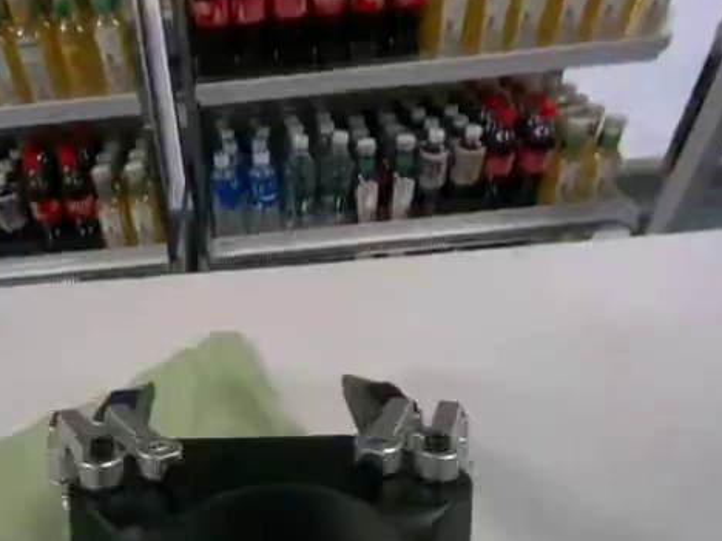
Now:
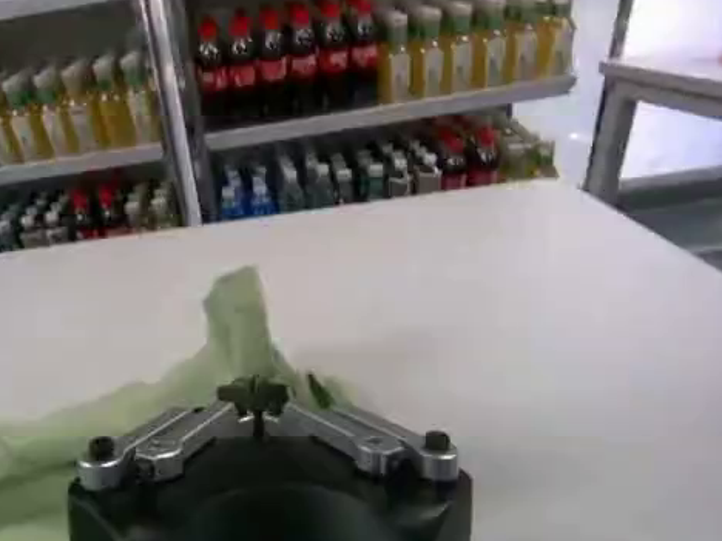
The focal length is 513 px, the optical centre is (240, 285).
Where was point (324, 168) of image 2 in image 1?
[342, 137]
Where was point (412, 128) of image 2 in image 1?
[449, 90]
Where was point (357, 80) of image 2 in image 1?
[394, 25]
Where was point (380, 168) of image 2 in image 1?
[410, 140]
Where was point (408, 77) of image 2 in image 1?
[461, 25]
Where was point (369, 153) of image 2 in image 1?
[397, 118]
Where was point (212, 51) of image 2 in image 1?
out of view
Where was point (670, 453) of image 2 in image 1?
out of view
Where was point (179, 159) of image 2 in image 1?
[161, 116]
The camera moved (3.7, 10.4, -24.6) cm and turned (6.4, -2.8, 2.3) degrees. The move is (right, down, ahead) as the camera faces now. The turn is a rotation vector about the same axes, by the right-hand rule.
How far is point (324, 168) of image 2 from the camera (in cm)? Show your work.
In image 1: (342, 137)
Lens distortion: small
Corrected for the turn = (342, 137) rotated by (-6.4, 2.8, -2.3) degrees = (361, 192)
Shift in x = 361 - 324 = 37 px
Pixels from centre = 361 - 240 = 121 px
Depth = (focal length * move right - pixels from centre * move ahead) / shift = (513 * 3.7 - 121 * (-24.6)) / 37 = (1898.1 - (-2976.6)) / 37 = 4874.7 / 37 = 131.7 cm
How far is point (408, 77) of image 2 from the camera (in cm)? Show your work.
In image 1: (461, 25)
Lens distortion: small
Corrected for the turn = (461, 25) rotated by (-6.4, 2.8, -2.3) degrees = (470, 80)
Shift in x = 470 - 408 = 62 px
Pixels from centre = 470 - 240 = 230 px
Depth = (focal length * move right - pixels from centre * move ahead) / shift = (513 * 3.7 - 230 * (-24.6)) / 62 = (1898.1 - (-5658)) / 62 = 7556.1 / 62 = 121.9 cm
